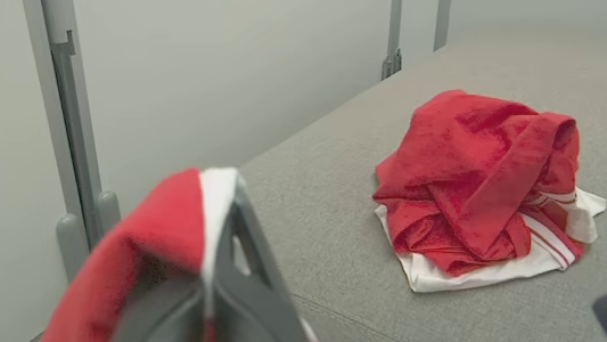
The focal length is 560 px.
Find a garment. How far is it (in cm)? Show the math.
Location: (487, 214)
Edge pixels: (467, 94), (505, 278)
Size in pixels = sqrt((505 - 467)^2 + (278 - 94)^2) = 188 px
Physical size ≈ 15.8 cm
Distance from the camera = focal length * physical size / size in pixels = 560 * 15.8 / 188 = 47.1 cm
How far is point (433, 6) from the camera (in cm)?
149.4
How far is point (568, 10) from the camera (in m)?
1.269
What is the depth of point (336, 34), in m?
1.343
